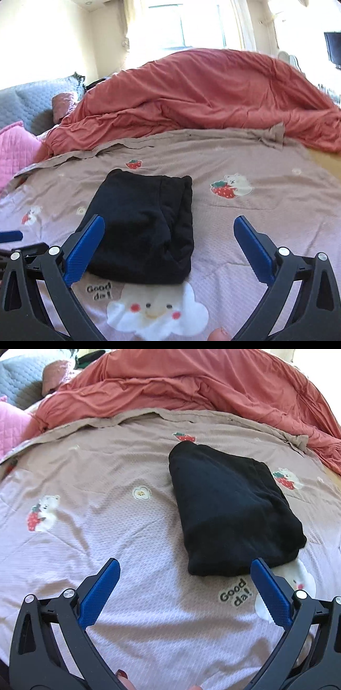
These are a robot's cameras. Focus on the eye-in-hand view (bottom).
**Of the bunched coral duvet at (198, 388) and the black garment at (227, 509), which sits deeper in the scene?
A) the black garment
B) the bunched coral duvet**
B

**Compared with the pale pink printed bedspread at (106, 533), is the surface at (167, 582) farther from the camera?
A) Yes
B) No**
B

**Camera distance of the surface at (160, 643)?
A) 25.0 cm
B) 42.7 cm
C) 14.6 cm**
C

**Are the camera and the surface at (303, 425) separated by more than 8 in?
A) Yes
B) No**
A

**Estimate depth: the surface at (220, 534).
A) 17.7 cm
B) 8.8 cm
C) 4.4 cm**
A

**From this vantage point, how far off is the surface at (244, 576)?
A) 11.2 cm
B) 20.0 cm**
B

